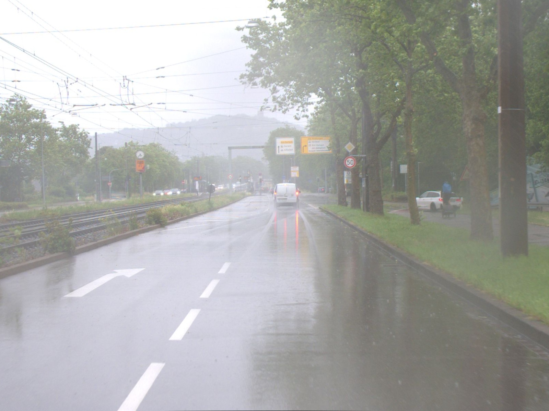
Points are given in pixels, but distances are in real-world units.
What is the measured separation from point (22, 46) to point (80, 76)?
1.03 m

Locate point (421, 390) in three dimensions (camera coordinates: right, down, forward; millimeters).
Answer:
(1096, 1372, 8761)

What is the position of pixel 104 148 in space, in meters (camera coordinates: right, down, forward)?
(-2.76, -0.92, 19.08)

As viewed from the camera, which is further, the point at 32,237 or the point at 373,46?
the point at 373,46

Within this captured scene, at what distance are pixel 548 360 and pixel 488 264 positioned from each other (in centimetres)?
1022

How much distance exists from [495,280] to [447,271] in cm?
313

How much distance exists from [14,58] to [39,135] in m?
1.28

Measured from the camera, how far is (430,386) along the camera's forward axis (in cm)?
893

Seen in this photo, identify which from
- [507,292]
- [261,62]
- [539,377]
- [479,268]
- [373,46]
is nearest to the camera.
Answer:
[539,377]

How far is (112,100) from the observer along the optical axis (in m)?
19.1

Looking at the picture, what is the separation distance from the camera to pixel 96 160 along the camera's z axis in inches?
750

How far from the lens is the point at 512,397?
8599mm

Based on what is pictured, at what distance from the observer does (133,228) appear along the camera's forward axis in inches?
1362

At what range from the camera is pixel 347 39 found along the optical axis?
45092 millimetres

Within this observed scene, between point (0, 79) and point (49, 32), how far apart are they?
108cm

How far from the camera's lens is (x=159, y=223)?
41287 mm

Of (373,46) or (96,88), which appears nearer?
(96,88)

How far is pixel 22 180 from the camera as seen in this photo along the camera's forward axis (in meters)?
18.8

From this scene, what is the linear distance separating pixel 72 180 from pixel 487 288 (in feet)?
23.2

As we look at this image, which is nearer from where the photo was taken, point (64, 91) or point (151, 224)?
point (64, 91)

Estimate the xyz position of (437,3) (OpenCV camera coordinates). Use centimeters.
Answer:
(367, -454, 2654)

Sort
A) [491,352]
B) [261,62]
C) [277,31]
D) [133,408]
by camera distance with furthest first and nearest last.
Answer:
1. [261,62]
2. [277,31]
3. [491,352]
4. [133,408]

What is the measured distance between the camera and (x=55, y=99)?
18.8 meters
